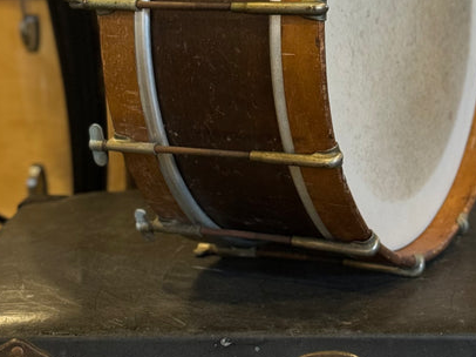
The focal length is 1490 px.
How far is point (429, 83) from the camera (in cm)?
120.5
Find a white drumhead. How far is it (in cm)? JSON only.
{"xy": [407, 5], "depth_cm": 115.0}
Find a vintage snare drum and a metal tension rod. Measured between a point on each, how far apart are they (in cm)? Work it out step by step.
Vintage snare drum: at (307, 2), depth ≈ 98.1 cm
Metal tension rod: at (242, 8), depth ≈ 100.4 cm
Difference in the image plane ≈ 4.4 cm
Depth difference = 100.4 - 98.1 = 2.3 cm
Distance = √(difference in the image plane² + depth difference²) = √(4.4² + 2.3²) = 5.0 cm
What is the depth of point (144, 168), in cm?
106.2
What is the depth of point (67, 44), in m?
1.35
